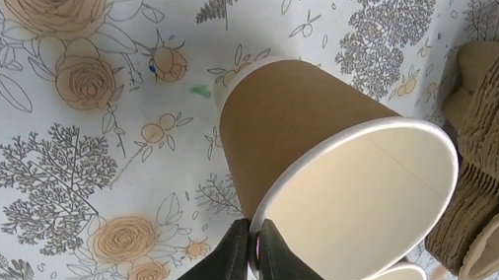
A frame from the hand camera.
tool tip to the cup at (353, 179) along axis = 0.04 m
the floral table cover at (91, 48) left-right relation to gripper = Left
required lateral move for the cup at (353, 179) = Right
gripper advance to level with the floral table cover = 0.07 m
